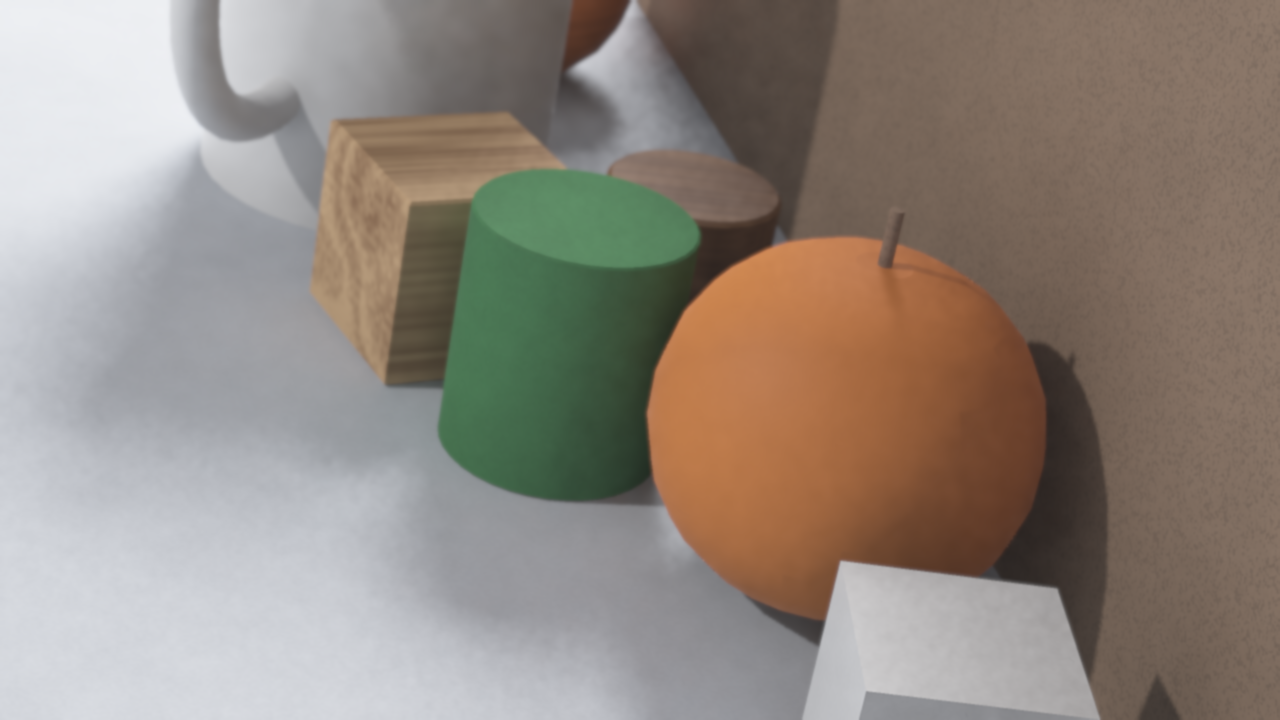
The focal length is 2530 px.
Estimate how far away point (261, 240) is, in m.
0.529
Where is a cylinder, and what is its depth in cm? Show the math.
Position in the image: (563, 331)
Edge pixels: (535, 497), (594, 173)
Size in the image = sqrt((594 - 535)**2 + (497 - 173)**2) = 329 px
Real size ~ 6.1 cm
Distance from the camera = focal length * real size / size in the image = 2530 * 6.1 / 329 = 46.9 cm
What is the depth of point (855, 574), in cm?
38.4
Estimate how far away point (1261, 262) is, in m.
0.374
